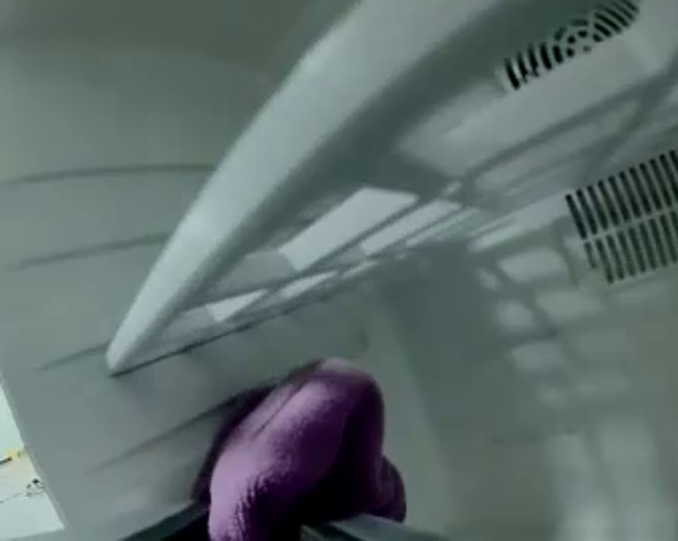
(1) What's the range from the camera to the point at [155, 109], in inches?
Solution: 6.2 in.
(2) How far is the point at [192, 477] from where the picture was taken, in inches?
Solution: 3.8 in.
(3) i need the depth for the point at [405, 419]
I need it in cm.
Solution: 19.9 cm.
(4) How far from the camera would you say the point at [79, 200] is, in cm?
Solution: 10.5 cm.
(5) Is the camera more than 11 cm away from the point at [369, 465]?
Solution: No.
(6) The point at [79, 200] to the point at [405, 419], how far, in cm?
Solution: 23.0 cm.
